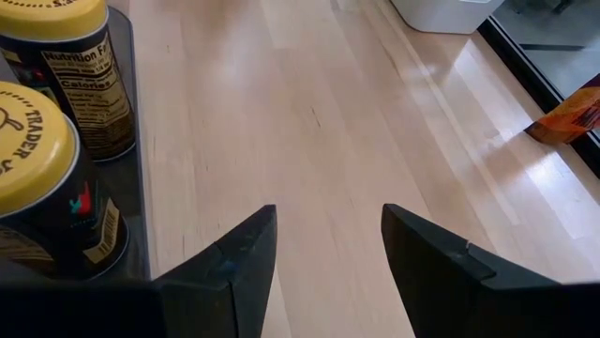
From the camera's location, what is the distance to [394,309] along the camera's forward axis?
211 mm

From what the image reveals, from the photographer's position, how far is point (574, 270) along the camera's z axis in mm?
266

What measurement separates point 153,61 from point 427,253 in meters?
0.287

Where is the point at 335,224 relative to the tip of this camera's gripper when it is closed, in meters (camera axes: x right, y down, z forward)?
(0.018, 0.025, 0.125)

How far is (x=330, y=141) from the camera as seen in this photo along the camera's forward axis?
0.909 ft

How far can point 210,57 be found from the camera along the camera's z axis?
11.74 inches

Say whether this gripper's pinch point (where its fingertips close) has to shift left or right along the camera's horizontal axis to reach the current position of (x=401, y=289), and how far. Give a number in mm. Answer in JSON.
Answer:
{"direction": "right", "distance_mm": 21}

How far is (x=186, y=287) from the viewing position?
0.039 meters

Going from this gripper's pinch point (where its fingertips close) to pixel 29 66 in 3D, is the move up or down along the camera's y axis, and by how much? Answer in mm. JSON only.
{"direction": "up", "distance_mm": 67}

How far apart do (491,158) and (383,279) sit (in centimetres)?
19.5

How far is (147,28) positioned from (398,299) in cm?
33.0

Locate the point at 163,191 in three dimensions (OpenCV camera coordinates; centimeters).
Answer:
(-9.6, 1.6, 21.6)

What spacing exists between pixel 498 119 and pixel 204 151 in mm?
334

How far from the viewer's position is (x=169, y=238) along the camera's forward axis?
20.0 cm

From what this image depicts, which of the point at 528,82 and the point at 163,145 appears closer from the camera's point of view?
the point at 163,145

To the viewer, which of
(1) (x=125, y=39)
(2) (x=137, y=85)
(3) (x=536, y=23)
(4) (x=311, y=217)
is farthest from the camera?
(3) (x=536, y=23)

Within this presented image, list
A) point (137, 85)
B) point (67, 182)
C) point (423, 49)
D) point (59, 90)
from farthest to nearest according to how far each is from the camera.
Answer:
point (423, 49) → point (137, 85) → point (59, 90) → point (67, 182)

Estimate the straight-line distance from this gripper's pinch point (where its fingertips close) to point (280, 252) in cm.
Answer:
11.4

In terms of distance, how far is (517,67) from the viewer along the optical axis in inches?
16.32

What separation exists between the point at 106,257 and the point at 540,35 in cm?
364.0

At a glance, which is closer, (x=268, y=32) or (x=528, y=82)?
(x=268, y=32)

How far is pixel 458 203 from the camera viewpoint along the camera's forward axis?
0.902ft

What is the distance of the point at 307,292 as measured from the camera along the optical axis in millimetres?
203

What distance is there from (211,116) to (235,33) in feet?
0.396

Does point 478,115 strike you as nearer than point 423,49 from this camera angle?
Yes

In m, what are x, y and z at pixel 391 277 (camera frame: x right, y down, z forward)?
(0.068, 0.080, 0.222)

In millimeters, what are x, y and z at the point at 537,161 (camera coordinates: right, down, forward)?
(265, -8, 333)
